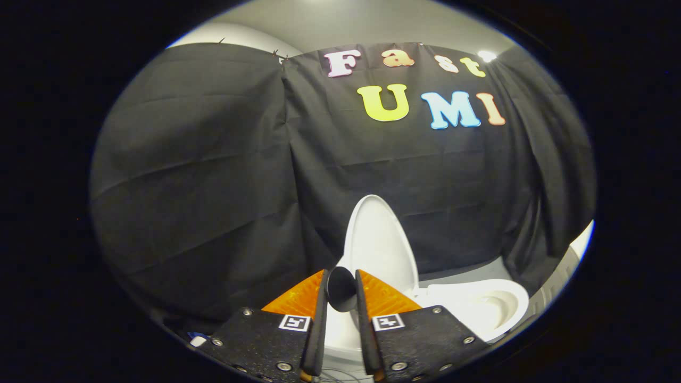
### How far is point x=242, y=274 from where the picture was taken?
roughly 622 millimeters

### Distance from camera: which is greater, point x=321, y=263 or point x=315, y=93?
point x=321, y=263

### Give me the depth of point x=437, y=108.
roughly 853 millimeters

